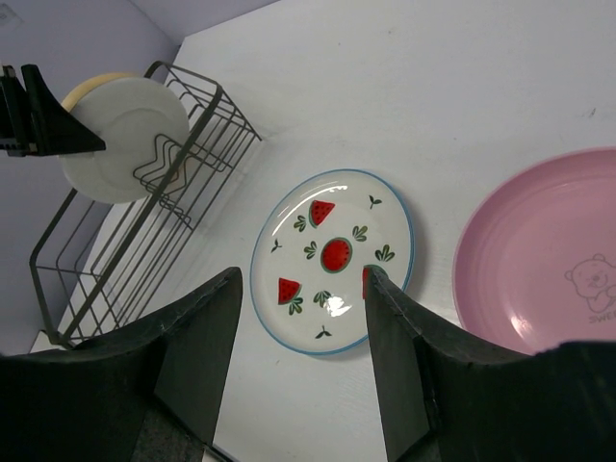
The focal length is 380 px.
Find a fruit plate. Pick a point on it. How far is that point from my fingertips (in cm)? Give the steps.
Where the fingertips would meet: at (301, 277), depth ≈ 14.9 cm
Fruit plate: at (341, 225), depth ≈ 42.2 cm
Ahead = object depth − fingertip depth = 42.2 − 14.9 = 27.3 cm
Right of the fingertips ≈ 3.3 cm
Down from the fingertips ≈ -2.2 cm
Distance = √(ahead² + right² + down²) = √(27.3² + 3.3² + (-2.2)²) = 27.6 cm
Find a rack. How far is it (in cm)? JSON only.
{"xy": [94, 254], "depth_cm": 75.4}
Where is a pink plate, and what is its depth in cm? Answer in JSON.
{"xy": [535, 262], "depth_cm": 30.3}
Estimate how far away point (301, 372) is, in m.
0.393
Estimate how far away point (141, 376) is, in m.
0.067
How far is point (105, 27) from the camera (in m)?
0.794
